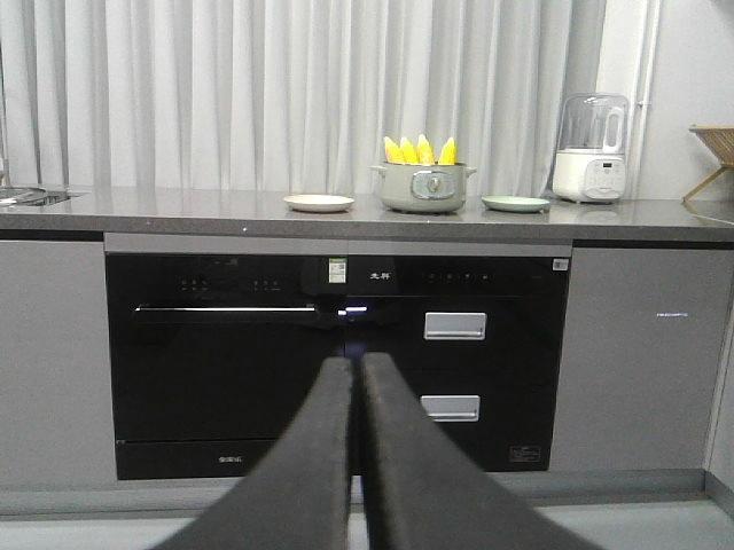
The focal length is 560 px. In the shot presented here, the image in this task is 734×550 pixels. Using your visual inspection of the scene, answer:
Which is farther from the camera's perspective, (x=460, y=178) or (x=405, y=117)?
(x=405, y=117)

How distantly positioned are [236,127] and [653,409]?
5.115ft

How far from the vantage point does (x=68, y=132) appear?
189.5cm

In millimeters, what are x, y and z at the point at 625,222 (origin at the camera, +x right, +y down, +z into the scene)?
(721, -74, 1524)

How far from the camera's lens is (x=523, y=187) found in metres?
2.072

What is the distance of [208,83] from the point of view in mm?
1918

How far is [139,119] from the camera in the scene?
6.406 feet

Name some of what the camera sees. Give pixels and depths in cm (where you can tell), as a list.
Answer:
- grey-green pot (422, 189): 150.3 cm
- countertop (172, 206)
- corn (420, 150): 168.7 cm
- white appliance (591, 149): 190.9 cm
- cream plate (319, 203): 162.1 cm
- green plate (515, 204): 163.3 cm

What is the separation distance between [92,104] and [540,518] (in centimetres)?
212.3

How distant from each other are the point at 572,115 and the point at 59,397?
1792 millimetres

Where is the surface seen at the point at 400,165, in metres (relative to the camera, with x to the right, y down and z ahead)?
(0.123, -0.230, 1.531)

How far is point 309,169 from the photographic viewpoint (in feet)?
6.530

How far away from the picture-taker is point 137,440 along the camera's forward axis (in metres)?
1.477

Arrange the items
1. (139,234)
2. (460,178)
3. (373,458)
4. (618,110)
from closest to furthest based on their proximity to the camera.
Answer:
(373,458)
(139,234)
(460,178)
(618,110)

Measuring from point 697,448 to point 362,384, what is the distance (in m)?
1.925

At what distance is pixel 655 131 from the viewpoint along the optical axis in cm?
207.8

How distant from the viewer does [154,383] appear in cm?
144.8

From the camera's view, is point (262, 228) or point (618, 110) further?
point (618, 110)
